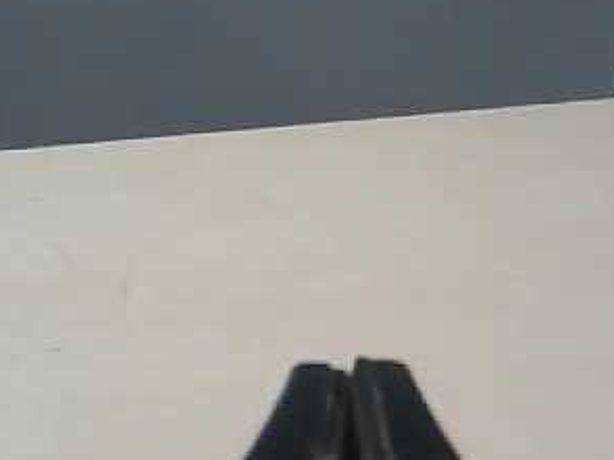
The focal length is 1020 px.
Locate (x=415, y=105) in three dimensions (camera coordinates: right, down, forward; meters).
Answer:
(0.115, -0.132, 1.074)

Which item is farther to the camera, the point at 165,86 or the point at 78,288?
the point at 165,86

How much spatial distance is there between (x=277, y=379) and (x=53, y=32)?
544mm

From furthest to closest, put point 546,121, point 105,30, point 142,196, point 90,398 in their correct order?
1. point 105,30
2. point 546,121
3. point 142,196
4. point 90,398

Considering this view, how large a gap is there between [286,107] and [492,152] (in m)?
0.372

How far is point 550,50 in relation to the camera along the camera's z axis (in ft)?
3.482

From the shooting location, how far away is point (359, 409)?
10.3cm

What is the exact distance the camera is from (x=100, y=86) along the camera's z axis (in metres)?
1.006

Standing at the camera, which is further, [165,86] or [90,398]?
[165,86]

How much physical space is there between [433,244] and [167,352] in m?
0.178

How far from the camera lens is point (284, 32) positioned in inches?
39.43

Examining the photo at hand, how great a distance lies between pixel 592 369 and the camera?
54.1 cm

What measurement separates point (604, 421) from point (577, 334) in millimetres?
64

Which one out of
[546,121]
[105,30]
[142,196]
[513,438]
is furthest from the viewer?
[105,30]

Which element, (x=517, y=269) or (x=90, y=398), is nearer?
(x=90, y=398)

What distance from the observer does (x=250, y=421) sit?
522 millimetres

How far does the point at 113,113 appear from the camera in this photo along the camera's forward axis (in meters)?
1.026

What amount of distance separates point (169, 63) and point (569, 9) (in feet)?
1.349

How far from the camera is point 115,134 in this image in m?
1.039

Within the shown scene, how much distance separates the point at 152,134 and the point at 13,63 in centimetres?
15.0

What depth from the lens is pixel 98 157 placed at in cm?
74.0

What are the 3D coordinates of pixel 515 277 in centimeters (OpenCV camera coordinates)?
(12.3, 2.8, 60.4)

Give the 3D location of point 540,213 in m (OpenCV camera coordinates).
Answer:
(0.150, -0.011, 0.656)
